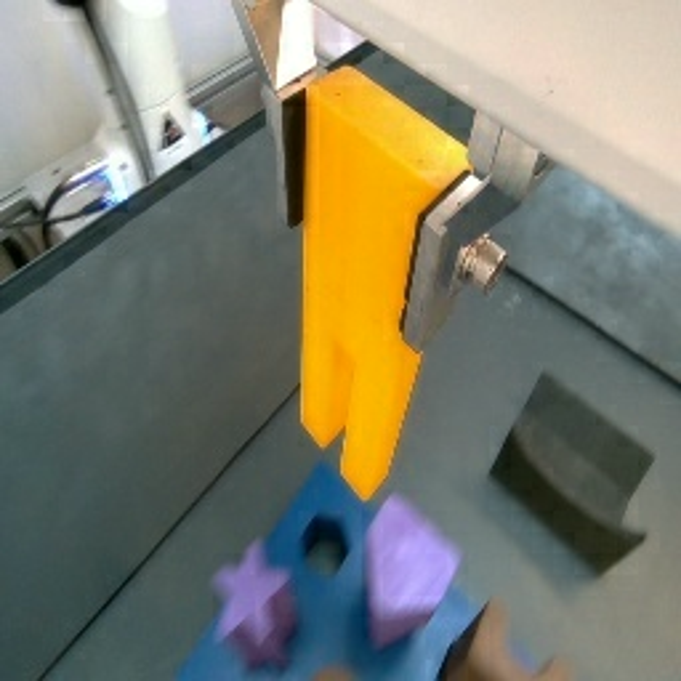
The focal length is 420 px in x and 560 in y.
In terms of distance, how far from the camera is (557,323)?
1.785 ft

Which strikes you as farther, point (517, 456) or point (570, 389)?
point (570, 389)

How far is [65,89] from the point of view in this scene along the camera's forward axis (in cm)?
77.7

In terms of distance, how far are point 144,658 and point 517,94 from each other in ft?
1.400

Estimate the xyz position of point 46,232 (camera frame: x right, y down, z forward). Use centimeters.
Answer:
(-42.6, -12.4, 61.5)

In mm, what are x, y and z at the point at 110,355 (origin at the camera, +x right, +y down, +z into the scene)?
(-205, 8, 383)

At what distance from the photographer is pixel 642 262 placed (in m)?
0.506

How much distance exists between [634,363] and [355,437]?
1.563 ft

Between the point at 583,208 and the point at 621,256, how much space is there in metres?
0.064

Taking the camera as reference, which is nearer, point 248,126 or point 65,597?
point 65,597

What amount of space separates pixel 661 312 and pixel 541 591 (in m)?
0.304

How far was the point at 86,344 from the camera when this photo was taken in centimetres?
37.3

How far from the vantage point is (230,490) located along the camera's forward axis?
437 mm

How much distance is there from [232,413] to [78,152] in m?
0.524

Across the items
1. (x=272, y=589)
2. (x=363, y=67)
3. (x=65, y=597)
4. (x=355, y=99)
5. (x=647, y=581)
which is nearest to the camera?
(x=355, y=99)

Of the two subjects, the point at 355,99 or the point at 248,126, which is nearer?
the point at 355,99

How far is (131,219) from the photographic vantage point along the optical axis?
1.296ft

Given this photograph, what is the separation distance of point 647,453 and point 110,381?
20.74 inches

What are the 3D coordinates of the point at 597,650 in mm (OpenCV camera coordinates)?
(233, 203, 364)

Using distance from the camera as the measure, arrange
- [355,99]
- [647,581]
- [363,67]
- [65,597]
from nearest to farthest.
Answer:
[355,99], [65,597], [647,581], [363,67]

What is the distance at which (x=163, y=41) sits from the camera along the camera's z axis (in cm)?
50.8

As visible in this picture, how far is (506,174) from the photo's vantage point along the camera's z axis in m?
0.092

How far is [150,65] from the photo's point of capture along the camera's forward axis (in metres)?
0.505
